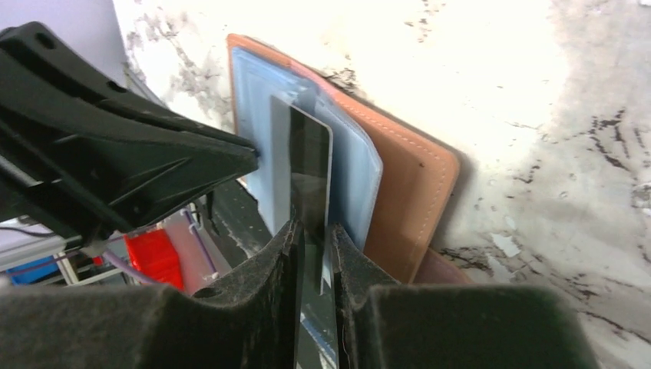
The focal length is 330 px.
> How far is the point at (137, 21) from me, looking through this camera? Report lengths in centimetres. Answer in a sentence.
I'd say 40.1 cm.
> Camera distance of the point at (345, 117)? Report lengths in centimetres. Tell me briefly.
13.3 cm from the camera.
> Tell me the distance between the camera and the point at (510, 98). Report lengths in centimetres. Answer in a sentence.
That's 8.8 cm.
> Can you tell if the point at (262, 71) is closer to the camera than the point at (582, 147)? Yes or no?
no
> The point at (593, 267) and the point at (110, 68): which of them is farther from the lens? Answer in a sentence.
The point at (110, 68) is the more distant one.
